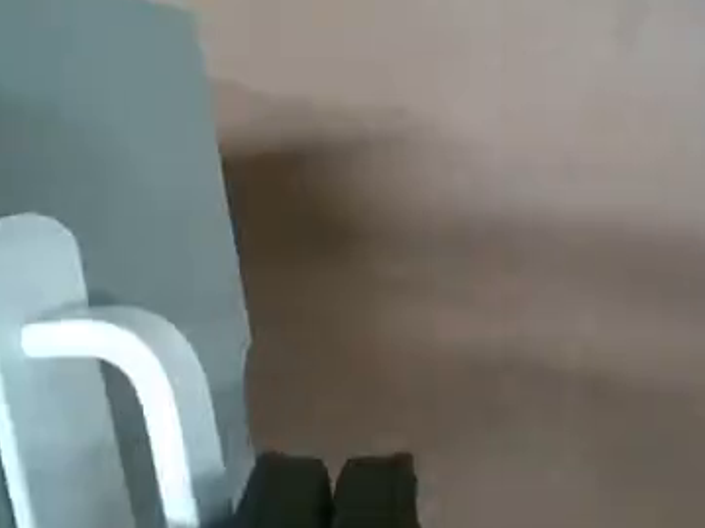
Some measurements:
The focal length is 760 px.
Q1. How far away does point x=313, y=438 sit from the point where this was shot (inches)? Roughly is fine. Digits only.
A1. 17

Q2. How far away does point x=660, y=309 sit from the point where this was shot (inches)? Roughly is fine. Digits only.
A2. 14

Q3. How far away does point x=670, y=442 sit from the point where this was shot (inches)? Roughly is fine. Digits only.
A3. 14

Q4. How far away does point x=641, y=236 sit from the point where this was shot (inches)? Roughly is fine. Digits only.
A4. 14

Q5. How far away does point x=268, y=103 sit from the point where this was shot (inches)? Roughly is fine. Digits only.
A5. 16

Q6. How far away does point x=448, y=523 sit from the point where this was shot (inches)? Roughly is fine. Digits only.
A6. 16

